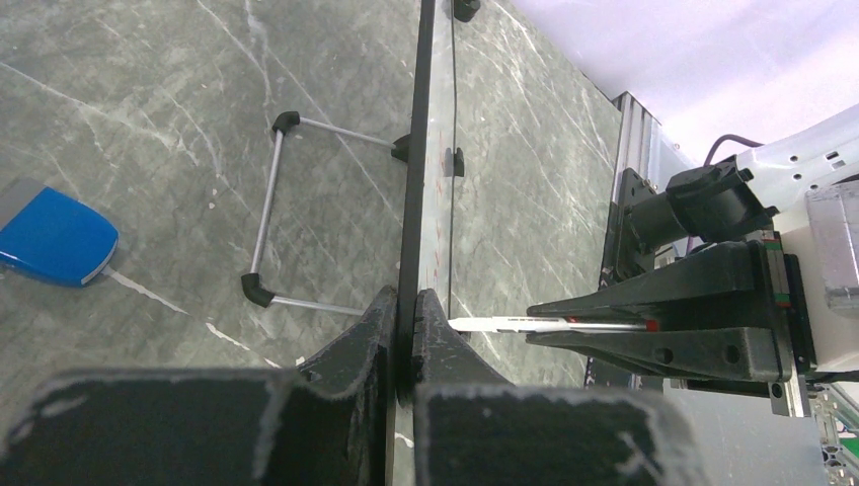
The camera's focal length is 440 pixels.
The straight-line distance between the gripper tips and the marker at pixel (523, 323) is 5.2 inches.
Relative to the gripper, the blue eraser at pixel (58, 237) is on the left.
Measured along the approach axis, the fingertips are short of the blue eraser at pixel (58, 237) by 2.5 inches.
